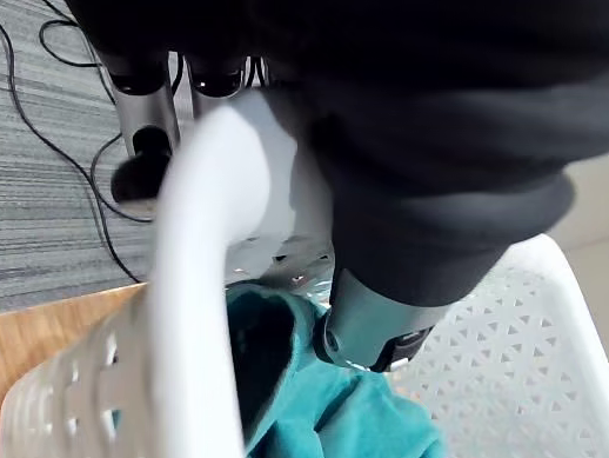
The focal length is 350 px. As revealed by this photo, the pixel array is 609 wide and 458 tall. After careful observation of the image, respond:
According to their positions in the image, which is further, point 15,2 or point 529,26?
point 15,2

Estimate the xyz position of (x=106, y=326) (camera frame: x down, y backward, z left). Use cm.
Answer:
(2.0, -7.3, 4.1)

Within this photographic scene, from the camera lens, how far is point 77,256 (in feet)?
2.25

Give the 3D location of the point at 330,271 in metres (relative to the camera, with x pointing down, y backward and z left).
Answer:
(0.012, -0.099, -0.007)

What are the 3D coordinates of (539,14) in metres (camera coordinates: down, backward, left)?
(-0.023, -0.038, -0.025)

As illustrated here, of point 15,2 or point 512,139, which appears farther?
point 15,2

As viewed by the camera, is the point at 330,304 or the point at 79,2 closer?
the point at 79,2

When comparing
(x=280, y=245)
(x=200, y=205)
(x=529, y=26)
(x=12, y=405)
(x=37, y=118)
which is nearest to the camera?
(x=529, y=26)

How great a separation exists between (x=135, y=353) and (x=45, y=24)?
39.46 inches

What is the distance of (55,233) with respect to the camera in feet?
2.20

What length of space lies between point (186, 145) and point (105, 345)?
0.04m

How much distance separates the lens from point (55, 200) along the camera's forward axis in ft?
2.24

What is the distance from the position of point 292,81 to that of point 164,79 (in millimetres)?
52

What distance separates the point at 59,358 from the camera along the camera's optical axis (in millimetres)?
101

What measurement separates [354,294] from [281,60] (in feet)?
0.17

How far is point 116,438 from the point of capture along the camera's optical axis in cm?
6.2

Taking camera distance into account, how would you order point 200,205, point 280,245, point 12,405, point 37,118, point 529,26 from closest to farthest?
point 529,26, point 200,205, point 280,245, point 12,405, point 37,118

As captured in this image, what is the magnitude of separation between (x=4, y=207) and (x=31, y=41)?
0.38 metres

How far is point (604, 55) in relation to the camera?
1.62 inches

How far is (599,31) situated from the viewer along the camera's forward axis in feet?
0.13

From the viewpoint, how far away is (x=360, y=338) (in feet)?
0.30

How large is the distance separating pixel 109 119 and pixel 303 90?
0.89 meters

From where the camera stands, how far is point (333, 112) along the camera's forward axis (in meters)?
0.06
